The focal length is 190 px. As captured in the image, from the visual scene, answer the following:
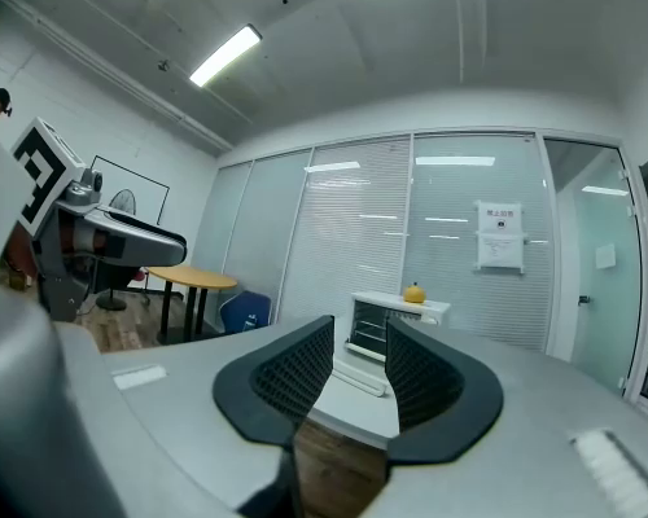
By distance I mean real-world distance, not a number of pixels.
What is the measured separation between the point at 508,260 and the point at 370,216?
1.060m

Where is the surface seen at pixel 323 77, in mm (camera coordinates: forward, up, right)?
(1978, 2442, -108)

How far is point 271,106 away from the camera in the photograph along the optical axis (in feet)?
8.545

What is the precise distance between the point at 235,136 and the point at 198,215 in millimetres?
1548

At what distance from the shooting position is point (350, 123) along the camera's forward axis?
5.617ft

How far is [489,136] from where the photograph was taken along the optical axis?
996 millimetres

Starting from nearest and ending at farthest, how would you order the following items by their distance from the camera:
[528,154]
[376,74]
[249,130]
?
[528,154] → [376,74] → [249,130]

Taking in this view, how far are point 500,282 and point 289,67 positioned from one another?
3.403m

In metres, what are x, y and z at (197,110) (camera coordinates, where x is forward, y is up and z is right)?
(2.627, 2.471, -2.375)

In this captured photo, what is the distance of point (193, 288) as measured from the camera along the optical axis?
1.767 metres

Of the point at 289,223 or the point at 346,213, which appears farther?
the point at 289,223

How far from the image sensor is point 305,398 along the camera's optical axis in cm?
9.2

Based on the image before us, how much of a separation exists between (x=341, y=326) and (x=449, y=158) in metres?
1.468

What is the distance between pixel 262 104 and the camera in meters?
2.728

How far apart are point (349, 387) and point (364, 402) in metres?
0.080

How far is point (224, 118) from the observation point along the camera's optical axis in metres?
3.054

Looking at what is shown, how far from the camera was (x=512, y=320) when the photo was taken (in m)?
0.898

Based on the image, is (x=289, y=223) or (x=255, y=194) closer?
(x=289, y=223)

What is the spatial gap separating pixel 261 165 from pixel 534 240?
2.963m

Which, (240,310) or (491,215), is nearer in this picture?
(491,215)

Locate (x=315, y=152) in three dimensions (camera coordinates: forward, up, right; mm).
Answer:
(1913, 1141, -119)

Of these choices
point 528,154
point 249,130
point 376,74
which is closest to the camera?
point 528,154

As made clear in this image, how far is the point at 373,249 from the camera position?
145.5cm
